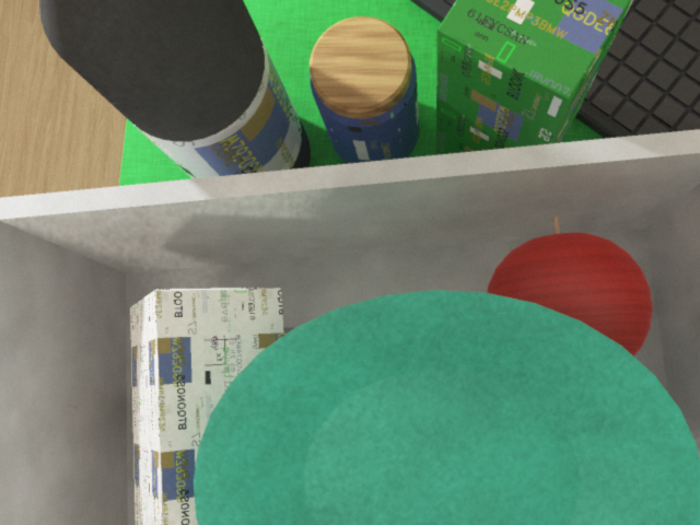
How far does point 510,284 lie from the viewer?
1.185ft

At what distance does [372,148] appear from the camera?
0.49m

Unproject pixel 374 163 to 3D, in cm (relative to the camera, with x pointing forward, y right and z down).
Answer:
(37.3, 1.2, -5.0)

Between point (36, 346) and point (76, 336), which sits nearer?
point (36, 346)

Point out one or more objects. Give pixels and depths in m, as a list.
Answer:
- jar (365, 90): 0.437 m
- box (517, 69): 0.355 m

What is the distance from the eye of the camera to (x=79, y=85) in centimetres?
139.9

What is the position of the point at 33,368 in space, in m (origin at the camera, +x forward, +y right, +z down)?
(0.414, -0.177, 0.059)

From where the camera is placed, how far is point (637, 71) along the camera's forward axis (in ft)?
1.72

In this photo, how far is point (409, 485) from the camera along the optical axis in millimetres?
348

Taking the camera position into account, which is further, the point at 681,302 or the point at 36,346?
the point at 681,302

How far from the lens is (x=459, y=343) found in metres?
0.31

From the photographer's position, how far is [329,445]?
13.49 inches

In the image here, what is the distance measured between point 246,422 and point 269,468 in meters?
0.03

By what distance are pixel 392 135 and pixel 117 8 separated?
218mm

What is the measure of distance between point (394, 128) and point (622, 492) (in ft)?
0.83

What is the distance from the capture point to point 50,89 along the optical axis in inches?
55.31

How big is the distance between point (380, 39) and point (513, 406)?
0.769 ft

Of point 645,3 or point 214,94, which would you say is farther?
point 645,3
